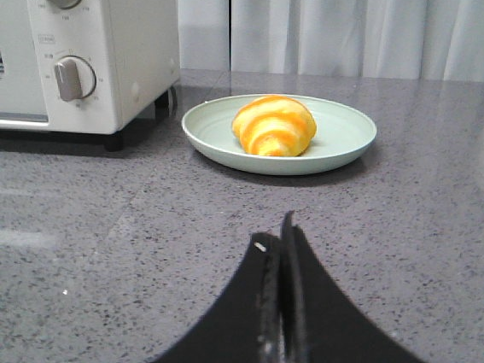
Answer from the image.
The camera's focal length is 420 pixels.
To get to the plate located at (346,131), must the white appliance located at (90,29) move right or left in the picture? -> right
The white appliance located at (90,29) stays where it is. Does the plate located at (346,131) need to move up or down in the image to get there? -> up
